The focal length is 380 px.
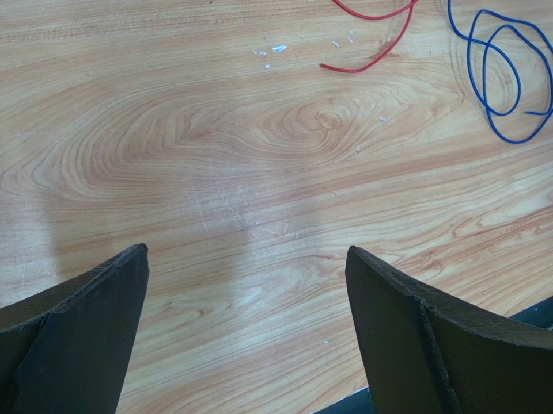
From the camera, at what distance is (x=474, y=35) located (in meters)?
0.277

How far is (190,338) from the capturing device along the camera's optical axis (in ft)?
0.627

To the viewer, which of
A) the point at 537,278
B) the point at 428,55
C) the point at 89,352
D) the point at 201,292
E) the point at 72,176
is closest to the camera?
the point at 89,352

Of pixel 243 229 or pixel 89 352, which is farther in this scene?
pixel 243 229

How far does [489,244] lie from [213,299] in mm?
205

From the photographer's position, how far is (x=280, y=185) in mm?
213

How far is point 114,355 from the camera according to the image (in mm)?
107

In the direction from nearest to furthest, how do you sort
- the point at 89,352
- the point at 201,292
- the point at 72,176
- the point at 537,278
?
the point at 89,352 < the point at 72,176 < the point at 201,292 < the point at 537,278

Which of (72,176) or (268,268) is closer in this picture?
(72,176)

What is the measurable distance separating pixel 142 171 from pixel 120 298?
0.087 metres

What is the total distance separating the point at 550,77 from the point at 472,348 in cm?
32.5

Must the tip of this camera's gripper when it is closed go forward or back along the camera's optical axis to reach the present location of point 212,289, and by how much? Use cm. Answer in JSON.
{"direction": "forward", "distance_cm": 4.8}

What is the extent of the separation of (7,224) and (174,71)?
0.357 feet

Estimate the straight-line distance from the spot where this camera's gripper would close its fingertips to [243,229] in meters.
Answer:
0.056

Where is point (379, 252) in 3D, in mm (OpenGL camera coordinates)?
(64, -29, -240)

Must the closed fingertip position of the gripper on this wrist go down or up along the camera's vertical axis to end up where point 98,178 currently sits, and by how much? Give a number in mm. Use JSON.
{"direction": "up", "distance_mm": 34}

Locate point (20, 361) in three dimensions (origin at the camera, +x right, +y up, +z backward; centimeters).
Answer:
(-4.6, -2.8, -6.2)

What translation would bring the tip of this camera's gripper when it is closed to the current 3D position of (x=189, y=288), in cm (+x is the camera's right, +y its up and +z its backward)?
(-3.3, -2.2, -4.3)

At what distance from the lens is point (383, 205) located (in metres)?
0.242

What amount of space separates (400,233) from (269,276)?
9.4cm

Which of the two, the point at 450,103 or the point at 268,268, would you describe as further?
the point at 450,103

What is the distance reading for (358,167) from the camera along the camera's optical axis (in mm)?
235

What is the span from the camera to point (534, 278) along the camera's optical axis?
0.980 ft

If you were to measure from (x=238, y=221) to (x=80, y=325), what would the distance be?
12.2 cm

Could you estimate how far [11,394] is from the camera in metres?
0.060

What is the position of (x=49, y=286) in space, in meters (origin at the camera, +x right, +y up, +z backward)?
(-0.106, -0.037, -0.165)

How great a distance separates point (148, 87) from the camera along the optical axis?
0.606 feet
